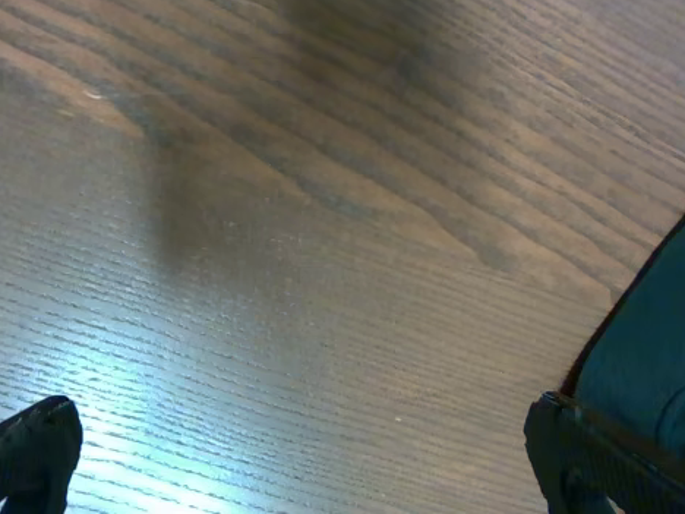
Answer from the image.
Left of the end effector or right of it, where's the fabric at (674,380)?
Right.

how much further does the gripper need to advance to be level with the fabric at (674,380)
4.9 in.

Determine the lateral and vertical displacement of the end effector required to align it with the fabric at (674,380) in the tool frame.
Right: 7.8 in, down: 3.9 in.

